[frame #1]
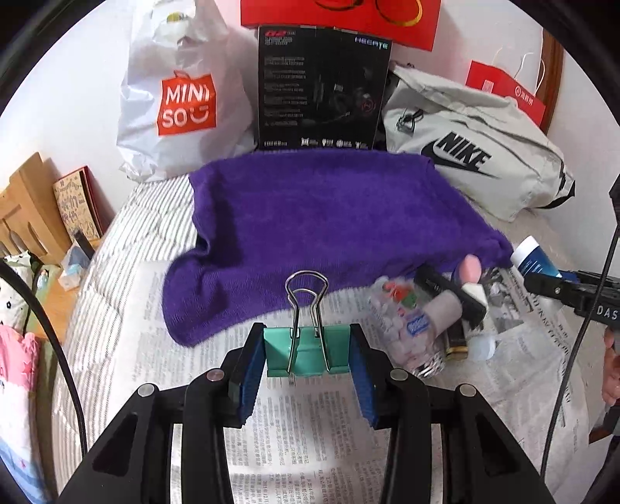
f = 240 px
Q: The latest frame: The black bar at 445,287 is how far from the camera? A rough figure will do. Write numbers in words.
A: Eighteen centimetres.
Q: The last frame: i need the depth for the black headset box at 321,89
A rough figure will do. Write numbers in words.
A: Thirty centimetres.
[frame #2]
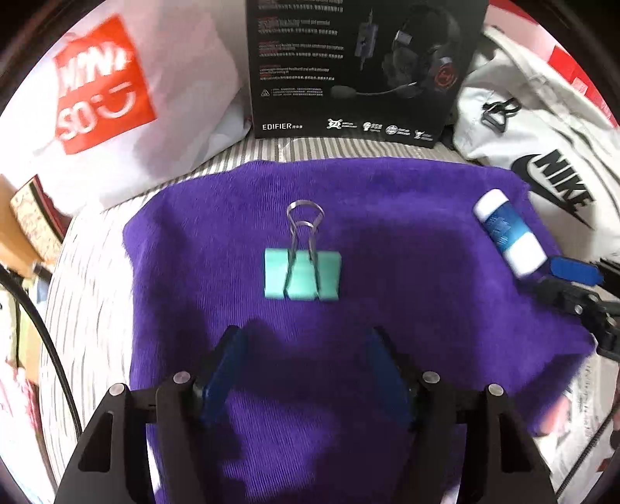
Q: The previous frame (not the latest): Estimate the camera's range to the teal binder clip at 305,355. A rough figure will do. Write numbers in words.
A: Eleven centimetres.
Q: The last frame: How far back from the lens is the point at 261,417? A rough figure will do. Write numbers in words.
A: Eleven centimetres.
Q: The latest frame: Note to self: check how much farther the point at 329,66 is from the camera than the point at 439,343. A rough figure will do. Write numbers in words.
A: Two centimetres.
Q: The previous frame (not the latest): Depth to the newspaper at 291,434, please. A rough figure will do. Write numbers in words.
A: Thirteen centimetres.
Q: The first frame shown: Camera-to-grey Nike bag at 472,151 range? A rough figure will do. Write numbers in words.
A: Twenty-eight centimetres.
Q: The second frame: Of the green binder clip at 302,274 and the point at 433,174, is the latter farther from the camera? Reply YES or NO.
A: YES.
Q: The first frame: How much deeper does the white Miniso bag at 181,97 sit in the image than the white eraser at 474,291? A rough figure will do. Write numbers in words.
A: Three centimetres.
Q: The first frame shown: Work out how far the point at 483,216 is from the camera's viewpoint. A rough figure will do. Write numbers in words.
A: Thirty-one centimetres.
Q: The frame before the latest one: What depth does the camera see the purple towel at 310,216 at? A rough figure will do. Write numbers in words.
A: Twenty-seven centimetres.
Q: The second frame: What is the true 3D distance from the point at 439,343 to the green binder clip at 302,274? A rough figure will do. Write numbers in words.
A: Ten centimetres.
